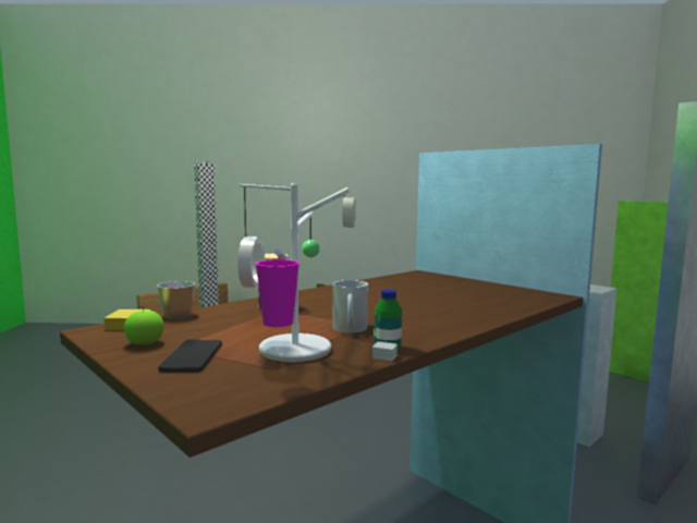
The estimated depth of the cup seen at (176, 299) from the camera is 116.3 centimetres.
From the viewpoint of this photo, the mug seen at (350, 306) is 104.2 centimetres away.
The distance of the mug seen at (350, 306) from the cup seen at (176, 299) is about 42.3 centimetres.
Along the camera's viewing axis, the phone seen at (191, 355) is 90.9 centimetres out.
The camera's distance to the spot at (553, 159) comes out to 148.8 centimetres.
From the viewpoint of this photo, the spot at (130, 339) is 96.6 centimetres away.
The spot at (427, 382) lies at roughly 193.2 centimetres from the camera.
